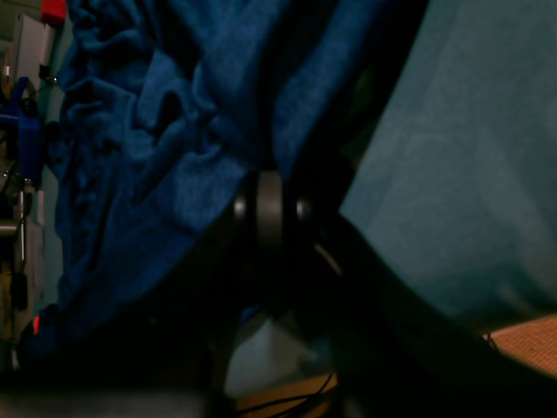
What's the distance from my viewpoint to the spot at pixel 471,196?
3 inches.
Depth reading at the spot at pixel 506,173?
3 inches.
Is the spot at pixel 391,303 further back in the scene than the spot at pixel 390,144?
No.
